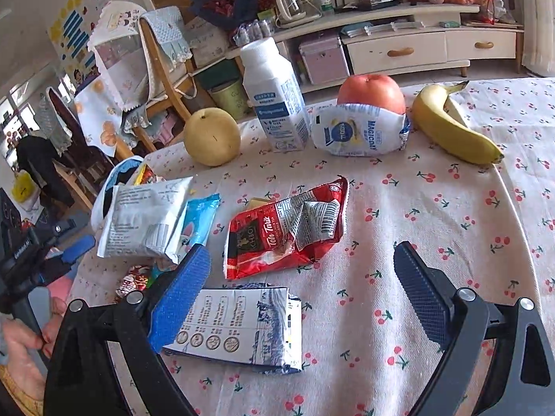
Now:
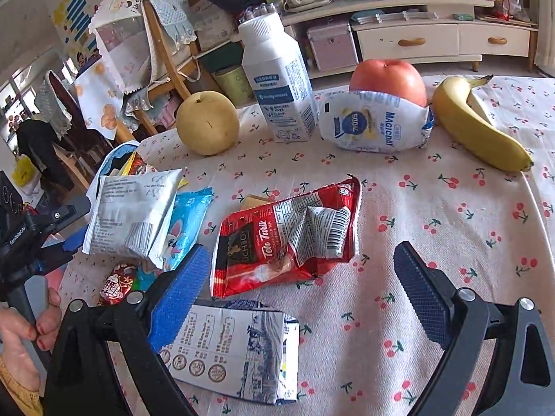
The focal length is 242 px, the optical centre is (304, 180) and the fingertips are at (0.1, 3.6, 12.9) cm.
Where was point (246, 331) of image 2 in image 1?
[256, 306]
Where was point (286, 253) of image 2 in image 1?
[287, 239]
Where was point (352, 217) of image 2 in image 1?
[341, 208]
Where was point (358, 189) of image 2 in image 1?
[346, 186]
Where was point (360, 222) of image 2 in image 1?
[350, 214]
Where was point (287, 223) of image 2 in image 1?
[287, 218]
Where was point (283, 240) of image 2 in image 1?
[284, 231]
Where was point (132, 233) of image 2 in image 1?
[149, 234]
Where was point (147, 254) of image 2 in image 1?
[164, 251]
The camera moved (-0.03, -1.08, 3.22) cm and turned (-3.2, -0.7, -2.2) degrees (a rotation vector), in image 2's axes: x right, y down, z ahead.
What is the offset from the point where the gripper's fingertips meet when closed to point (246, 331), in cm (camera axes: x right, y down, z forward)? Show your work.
In image 1: (256, 306)
Lens distortion: too large to triangulate
Depth by eye ≈ 11.1 cm
Right of the camera ≈ -3.2 cm
Down from the camera ≈ 8.3 cm
Offset = (right, down, depth) − fingertips = (-3.2, 8.3, 11.1) − (0.1, 3.6, 12.9) = (-3.3, 4.7, -1.8) cm
Between the fingers? no
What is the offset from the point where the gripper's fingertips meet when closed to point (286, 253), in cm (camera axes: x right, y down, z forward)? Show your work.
In image 1: (287, 239)
Lens distortion: small
Corrected for the turn = (287, 239) rotated by (3.2, 0.7, 2.2) degrees = (288, 224)
Shift in y = 224 − 253 = -29 px
Pixels from centre = 224 − 180 = 44 px
Depth = (focal length × move down − pixels from centre × move ahead) ÷ shift = (242 × (-1.08) − 44 × 3.22) ÷ (-29) = (-261.36 − 141.68) ÷ (-29) = -403.04 ÷ (-29) = 13.9 cm
Right of the camera ≈ -1.1 cm
Down from the camera ≈ 4.4 cm
Offset = (right, down, depth) − fingertips = (-1.1, 4.4, 13.9) − (0.1, 3.6, 12.9) = (-1.2, 0.8, 1.0) cm
Between the fingers? maybe
